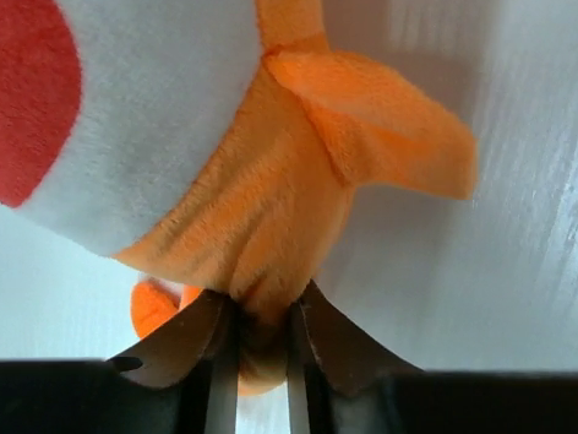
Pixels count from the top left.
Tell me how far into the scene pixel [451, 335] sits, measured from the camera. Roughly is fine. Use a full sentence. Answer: Pixel [451, 335] is at a depth of 15 centimeters.
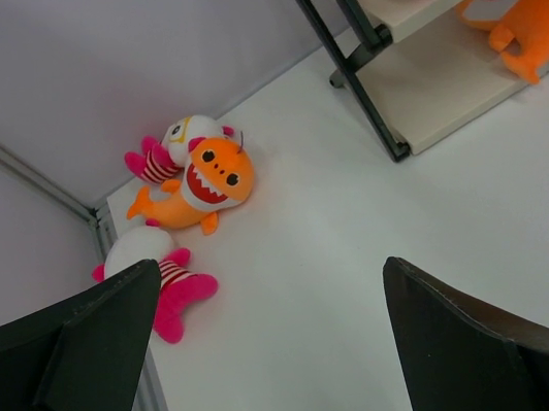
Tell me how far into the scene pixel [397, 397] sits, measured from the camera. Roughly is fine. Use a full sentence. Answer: Pixel [397, 397] is at a depth of 45 centimeters.
